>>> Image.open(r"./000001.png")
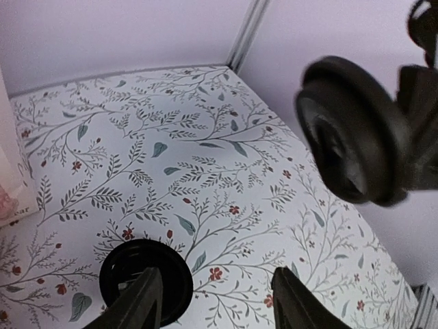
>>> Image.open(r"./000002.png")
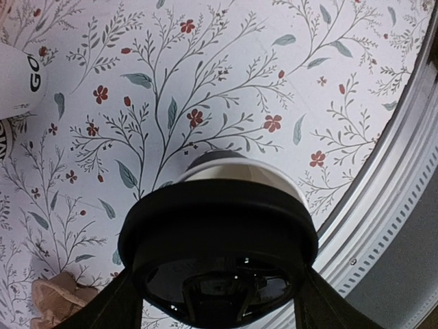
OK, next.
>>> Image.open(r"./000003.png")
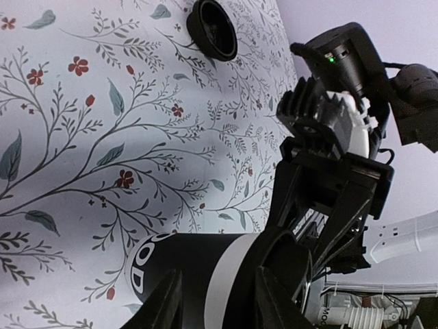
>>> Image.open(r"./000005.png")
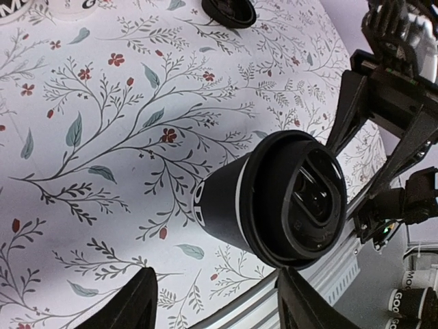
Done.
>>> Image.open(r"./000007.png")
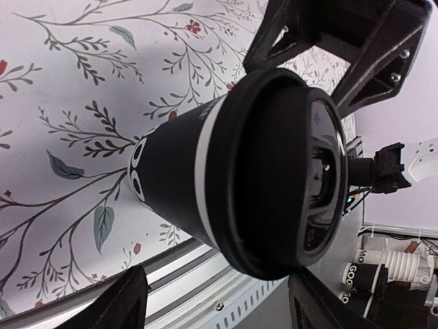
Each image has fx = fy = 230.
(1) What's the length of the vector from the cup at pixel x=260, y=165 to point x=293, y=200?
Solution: 0.6 inches
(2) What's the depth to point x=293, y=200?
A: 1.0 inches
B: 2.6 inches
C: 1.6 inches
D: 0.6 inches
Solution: B
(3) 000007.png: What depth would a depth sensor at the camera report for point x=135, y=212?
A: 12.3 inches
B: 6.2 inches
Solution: B
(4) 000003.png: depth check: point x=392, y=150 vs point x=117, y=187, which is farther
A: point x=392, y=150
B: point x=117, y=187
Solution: A
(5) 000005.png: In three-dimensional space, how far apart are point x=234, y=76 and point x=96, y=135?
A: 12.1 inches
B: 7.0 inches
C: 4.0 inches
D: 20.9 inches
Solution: B
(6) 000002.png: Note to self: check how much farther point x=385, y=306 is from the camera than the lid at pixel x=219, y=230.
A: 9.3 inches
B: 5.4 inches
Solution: A
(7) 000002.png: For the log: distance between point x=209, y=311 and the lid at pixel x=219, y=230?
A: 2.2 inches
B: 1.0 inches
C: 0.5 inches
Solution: A
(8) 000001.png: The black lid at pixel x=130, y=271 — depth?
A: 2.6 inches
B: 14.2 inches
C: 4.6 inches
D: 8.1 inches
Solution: D
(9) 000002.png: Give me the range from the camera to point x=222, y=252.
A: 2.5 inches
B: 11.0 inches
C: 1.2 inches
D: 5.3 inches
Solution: A
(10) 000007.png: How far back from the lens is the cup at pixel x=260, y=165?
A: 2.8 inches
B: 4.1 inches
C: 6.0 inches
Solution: A
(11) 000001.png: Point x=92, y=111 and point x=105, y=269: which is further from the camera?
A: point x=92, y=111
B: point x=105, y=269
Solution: A
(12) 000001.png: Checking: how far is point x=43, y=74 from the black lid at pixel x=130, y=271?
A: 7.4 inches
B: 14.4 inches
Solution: B
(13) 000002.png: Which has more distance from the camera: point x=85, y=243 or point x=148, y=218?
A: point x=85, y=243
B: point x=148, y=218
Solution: A
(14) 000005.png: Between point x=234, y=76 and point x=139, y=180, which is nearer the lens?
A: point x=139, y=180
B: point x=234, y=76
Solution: A
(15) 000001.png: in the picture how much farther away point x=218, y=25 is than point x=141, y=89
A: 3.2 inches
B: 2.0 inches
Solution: A
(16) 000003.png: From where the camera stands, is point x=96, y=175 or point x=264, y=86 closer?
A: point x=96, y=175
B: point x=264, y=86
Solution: A
